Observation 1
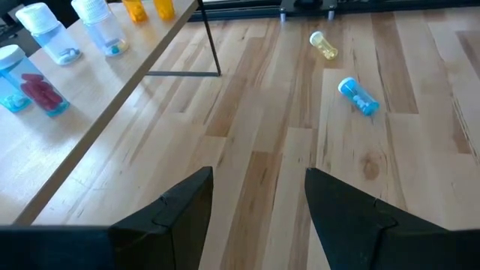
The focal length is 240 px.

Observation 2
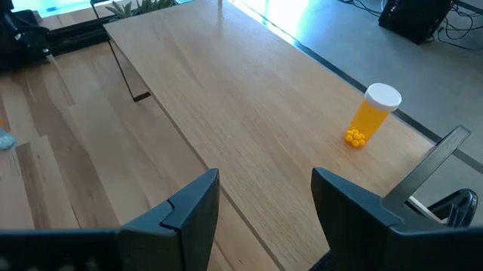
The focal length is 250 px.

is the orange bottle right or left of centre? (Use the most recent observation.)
Right

